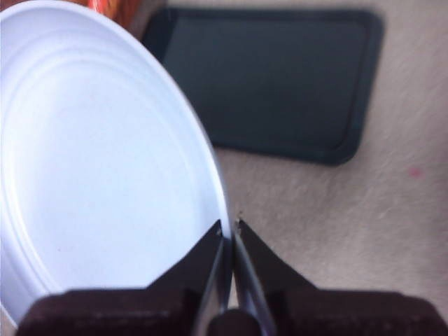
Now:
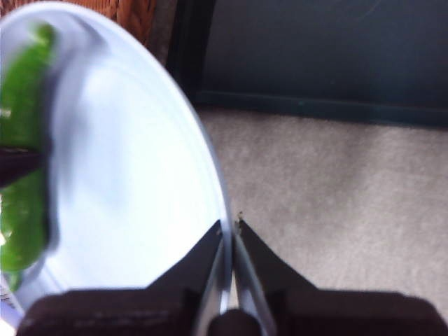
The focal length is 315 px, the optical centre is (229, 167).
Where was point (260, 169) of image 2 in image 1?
hidden
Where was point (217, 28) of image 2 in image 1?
hidden
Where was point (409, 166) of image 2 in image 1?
[274, 181]
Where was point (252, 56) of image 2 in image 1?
hidden
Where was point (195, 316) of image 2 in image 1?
on the gripper
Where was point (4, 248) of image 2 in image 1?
out of view
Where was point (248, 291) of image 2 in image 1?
on the gripper
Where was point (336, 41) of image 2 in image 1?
[238, 103]
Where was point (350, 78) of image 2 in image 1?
[244, 125]
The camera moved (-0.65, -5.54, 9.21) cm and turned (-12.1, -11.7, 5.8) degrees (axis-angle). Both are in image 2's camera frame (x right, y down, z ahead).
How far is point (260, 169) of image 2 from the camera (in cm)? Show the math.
In image 1: hidden, so can't triangulate
Estimated depth ≈ 23.7 cm
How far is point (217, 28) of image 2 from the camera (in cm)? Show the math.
In image 1: hidden, so can't triangulate
Estimated depth ≈ 26.0 cm
